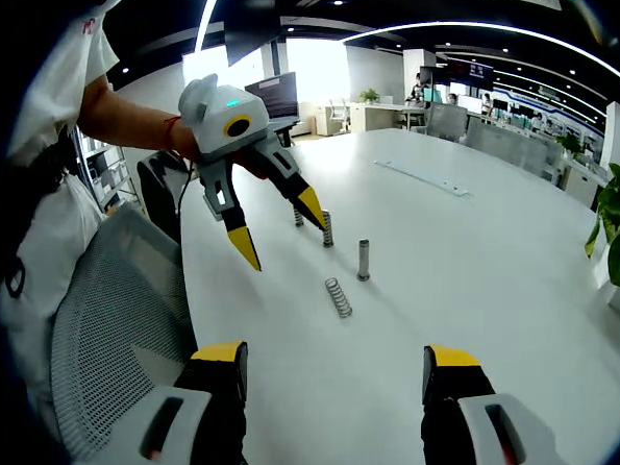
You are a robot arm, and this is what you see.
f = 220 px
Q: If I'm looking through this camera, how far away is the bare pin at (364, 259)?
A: About 24.9 centimeters from the camera.
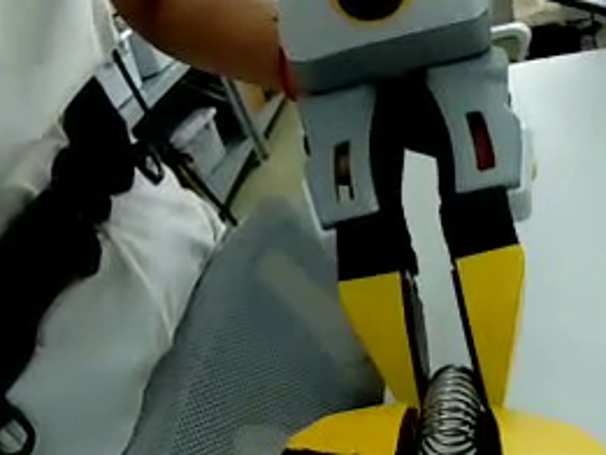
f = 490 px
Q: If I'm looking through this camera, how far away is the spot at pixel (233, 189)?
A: About 225.5 centimeters from the camera.
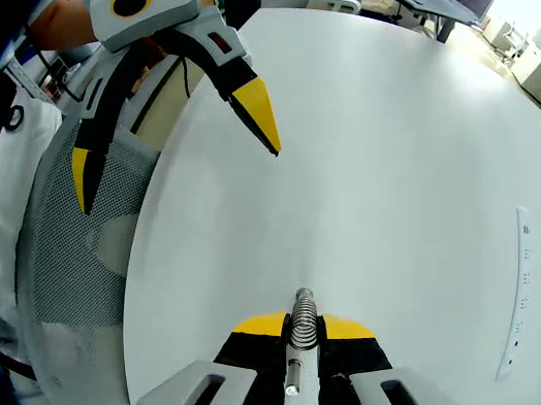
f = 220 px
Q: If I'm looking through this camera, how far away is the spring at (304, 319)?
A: About 10.4 centimeters from the camera.
